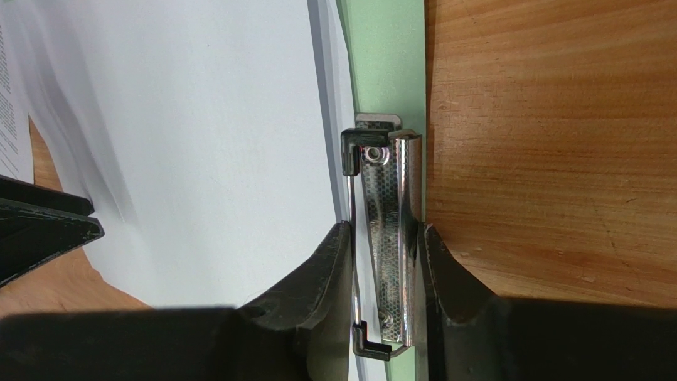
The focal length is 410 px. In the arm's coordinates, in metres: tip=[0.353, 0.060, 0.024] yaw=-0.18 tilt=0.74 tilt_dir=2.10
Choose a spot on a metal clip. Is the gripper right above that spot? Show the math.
Metal clip: pixel (385, 170)
Going straight down, the gripper lands at: (379, 234)
Error right in the picture ≈ 0.003 m
Error up in the picture ≈ 0.025 m
Picture right, in the arm's axes = (cos(yaw), sin(yaw)) = (cos(-0.18), sin(-0.18)) = (0.984, -0.179)
Picture up, in the arm's axes = (-sin(yaw), cos(yaw)) = (0.179, 0.984)
Move = error right · picture right + error up · picture up = 0.003 · (0.984, -0.179) + 0.025 · (0.179, 0.984) = (0.007, 0.024) m
Goal = tip + move = (0.353, 0.060) + (0.007, 0.024) = (0.360, 0.084) m
Length of the move = √(0.007² + 0.024²) = 0.025 m
Lined up (within 0.02 m)? 0.025 ≥ 0.02, so no
